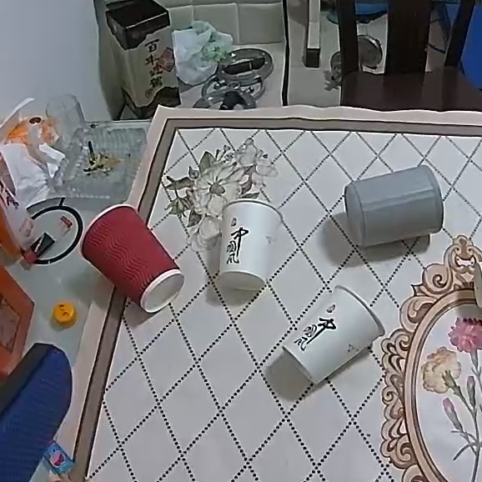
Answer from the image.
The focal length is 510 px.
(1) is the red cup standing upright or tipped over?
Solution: The red cup is tipped over on its side.
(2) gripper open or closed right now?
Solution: Can't tell, the jaws aren't clearly in view
(3) Does the red ribbed cup seen at <131, 257> surpass 0.1 metres in width?
Solution: No.
(4) What does the red ribbed cup seen at <131, 257> measure lengthwise?
Solution: 0.125 metres.
(5) is the grey cup seen at <392, 205> over 0.05 metres wide
Solution: Yes.
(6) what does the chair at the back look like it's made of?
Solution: It looks like dark wood.
